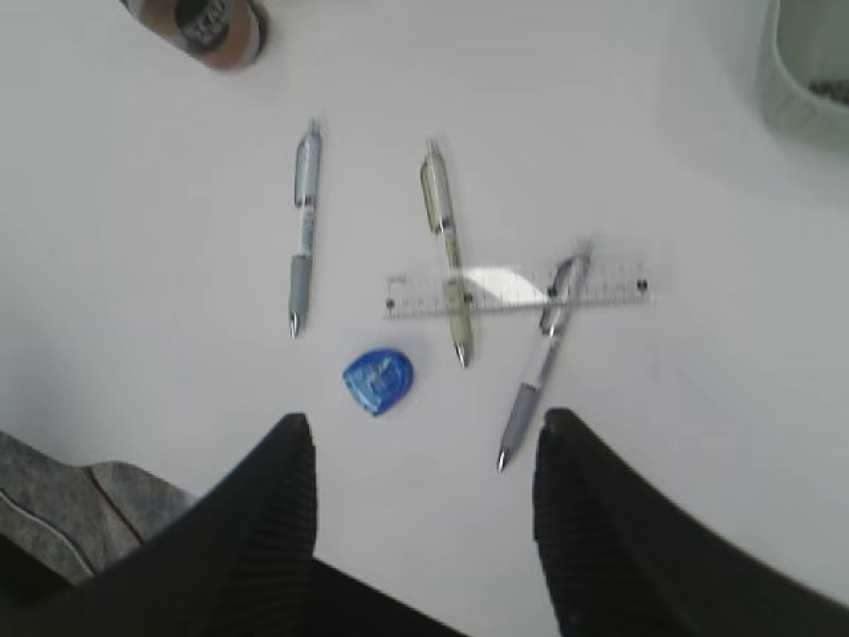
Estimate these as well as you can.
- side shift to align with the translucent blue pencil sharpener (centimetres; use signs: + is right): -2.2
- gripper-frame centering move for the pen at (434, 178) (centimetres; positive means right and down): 1.4, 3.0
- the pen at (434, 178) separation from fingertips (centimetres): 30.1
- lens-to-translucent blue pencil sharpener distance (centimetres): 40.3
